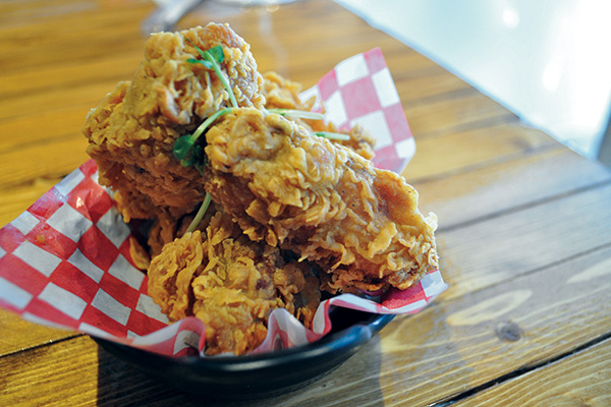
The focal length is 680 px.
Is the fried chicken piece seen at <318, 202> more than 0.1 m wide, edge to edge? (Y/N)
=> N
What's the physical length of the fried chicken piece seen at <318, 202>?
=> Around 0.101 m
